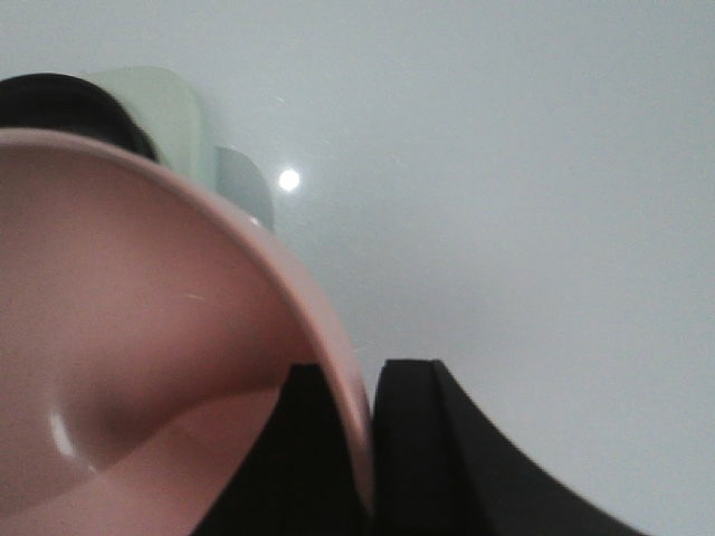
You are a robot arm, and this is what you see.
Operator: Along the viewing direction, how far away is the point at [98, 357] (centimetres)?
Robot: approx. 15.7 cm
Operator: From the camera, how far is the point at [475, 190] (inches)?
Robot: approx. 12.1 in
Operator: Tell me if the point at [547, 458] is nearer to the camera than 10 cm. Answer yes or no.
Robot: no
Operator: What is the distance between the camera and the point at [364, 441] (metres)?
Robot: approx. 0.091 m
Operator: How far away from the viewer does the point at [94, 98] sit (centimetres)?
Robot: approx. 28.0 cm
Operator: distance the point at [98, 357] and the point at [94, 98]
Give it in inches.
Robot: approx. 6.9 in
